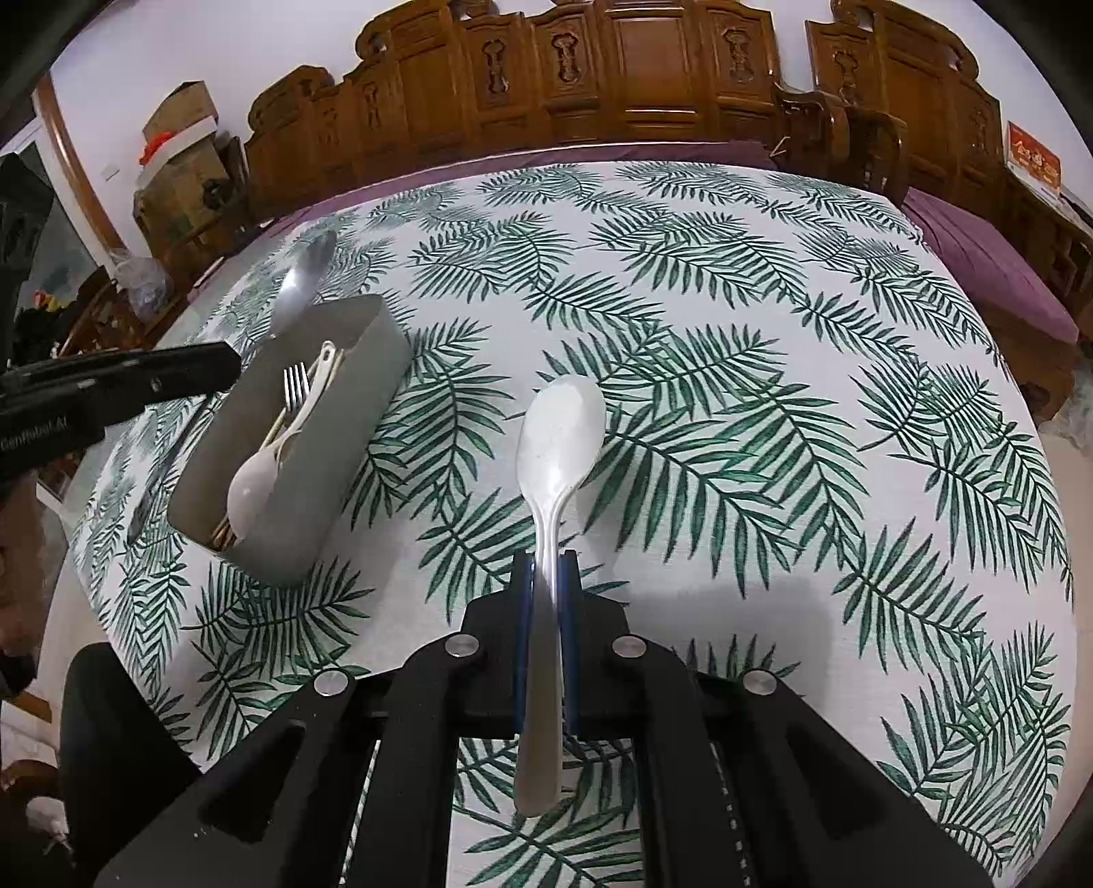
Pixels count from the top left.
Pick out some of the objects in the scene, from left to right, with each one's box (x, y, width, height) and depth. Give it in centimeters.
1. metal spoon: [126, 231, 211, 314]; 13.9 cm
2. silver fork: [283, 362, 27, 64]; 30.5 cm

